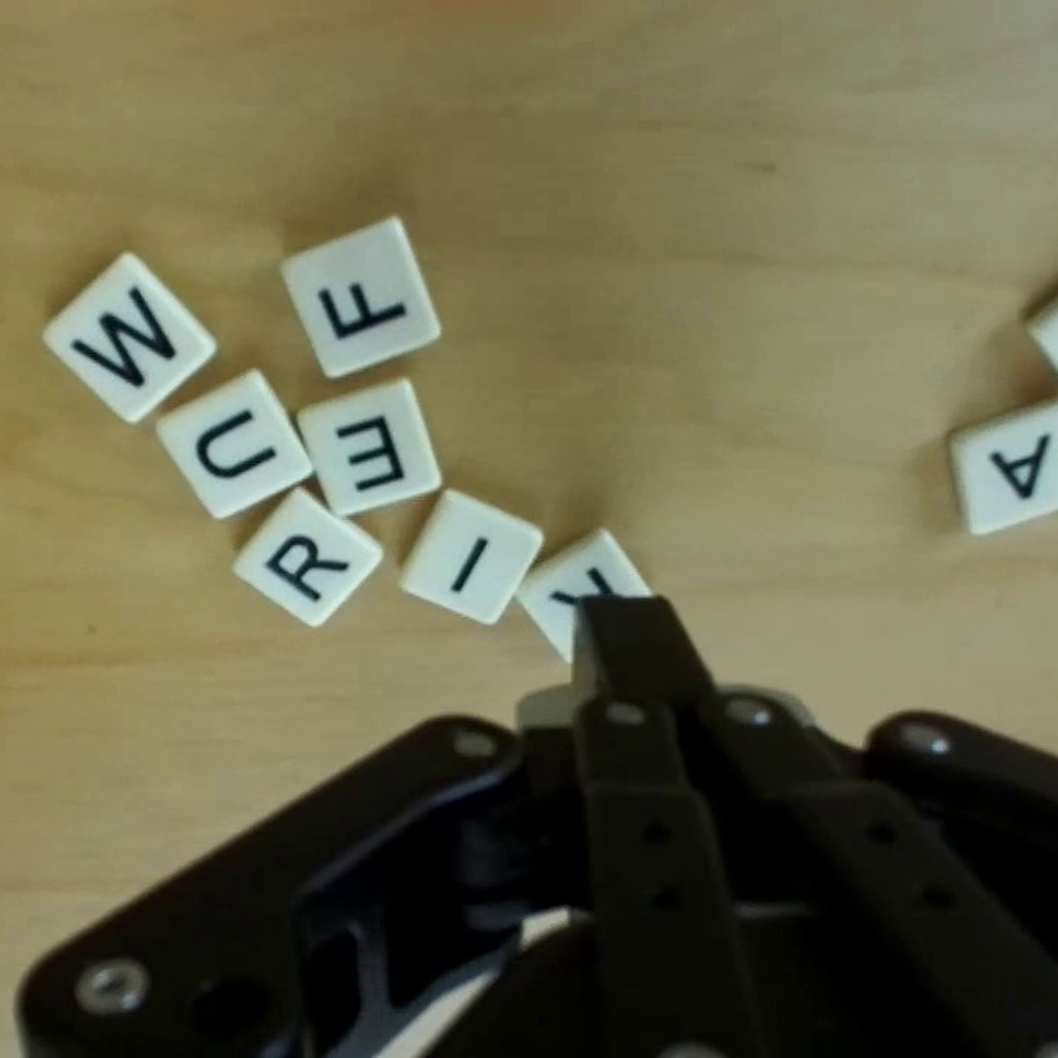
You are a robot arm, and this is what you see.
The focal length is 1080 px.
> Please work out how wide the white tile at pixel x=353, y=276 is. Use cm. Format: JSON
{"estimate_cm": 1.9}
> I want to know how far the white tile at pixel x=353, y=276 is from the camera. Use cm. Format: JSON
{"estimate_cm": 15.6}
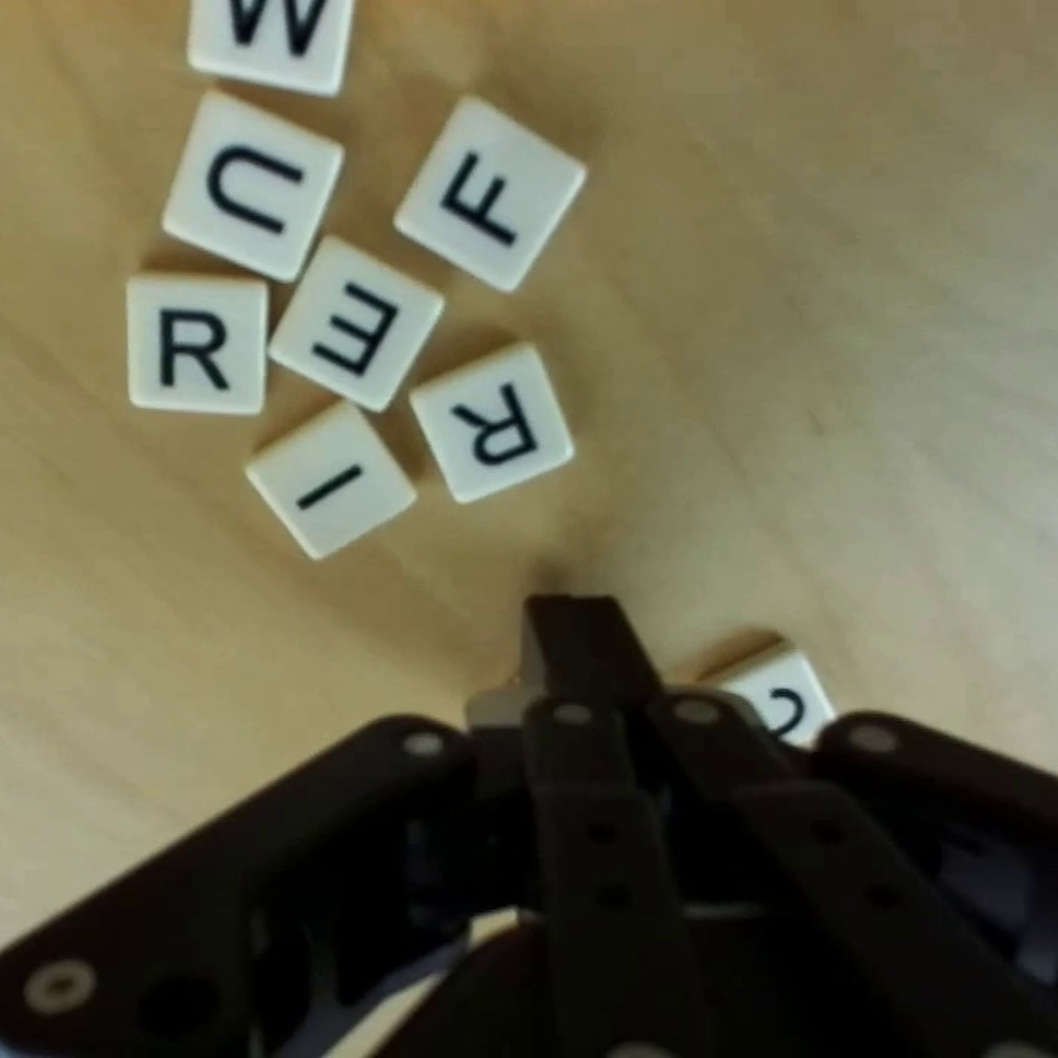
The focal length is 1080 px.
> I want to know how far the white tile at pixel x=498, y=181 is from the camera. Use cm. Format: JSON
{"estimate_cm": 13.8}
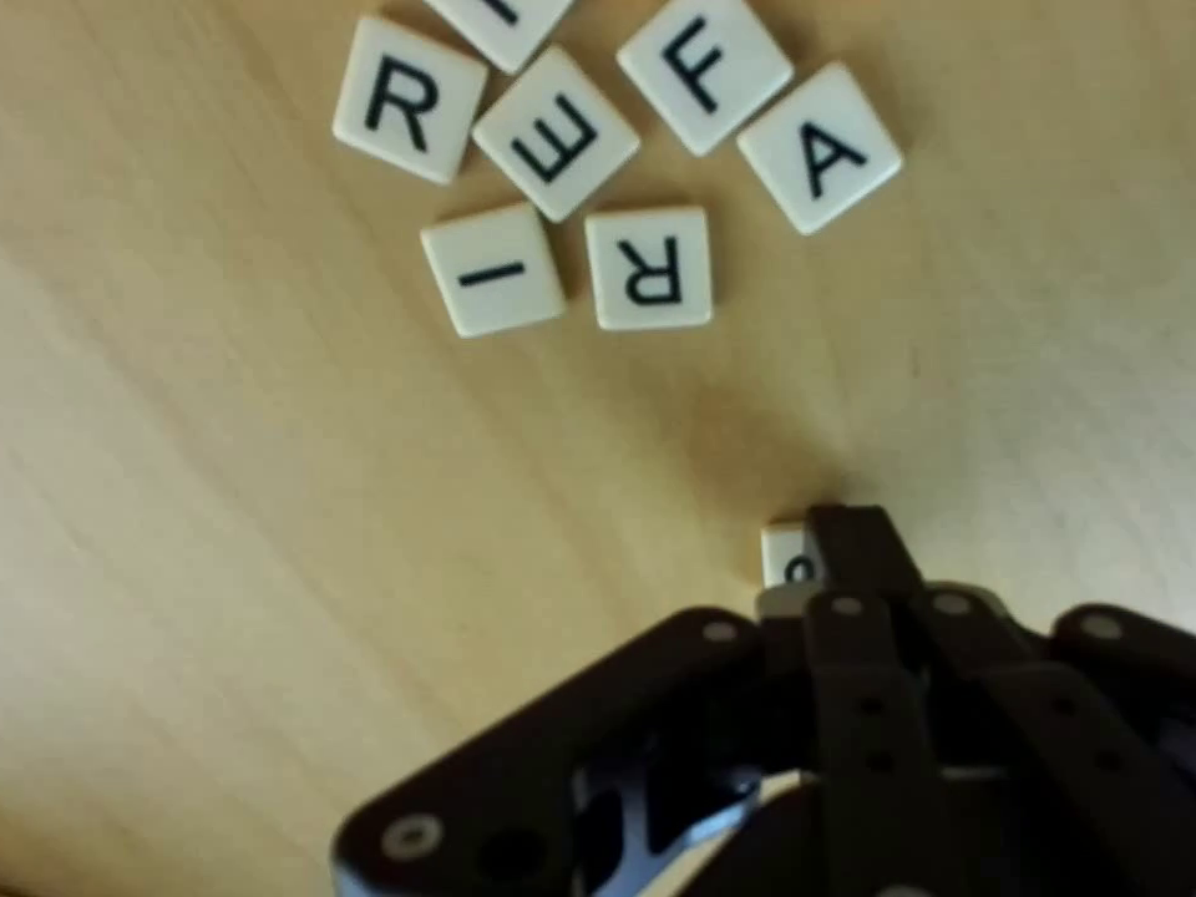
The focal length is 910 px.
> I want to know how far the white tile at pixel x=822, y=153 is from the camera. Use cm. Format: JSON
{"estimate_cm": 13.7}
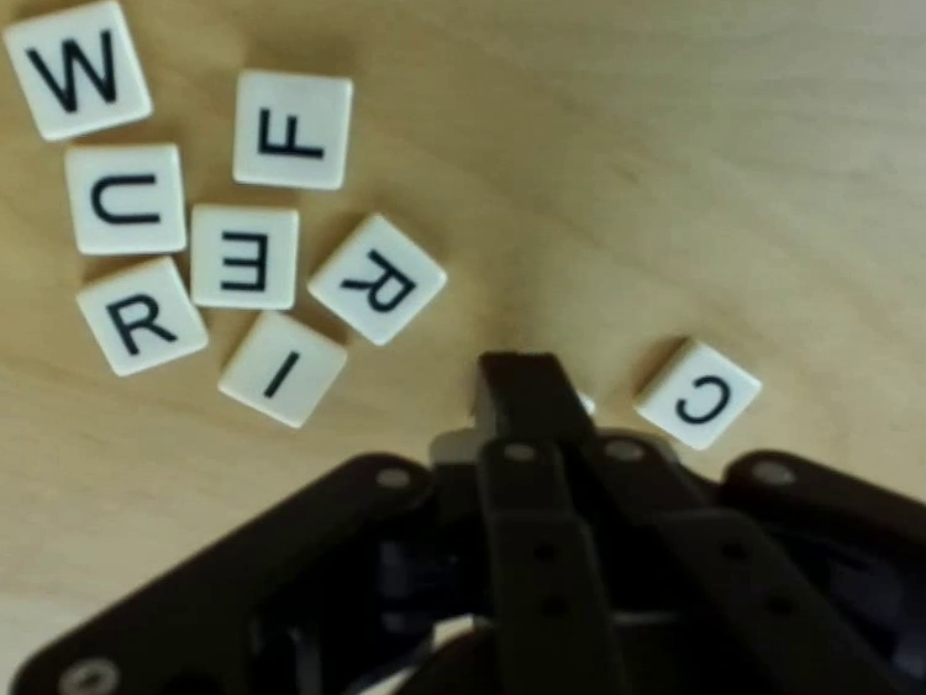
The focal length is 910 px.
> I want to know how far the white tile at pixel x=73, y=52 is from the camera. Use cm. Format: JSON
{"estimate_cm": 14.3}
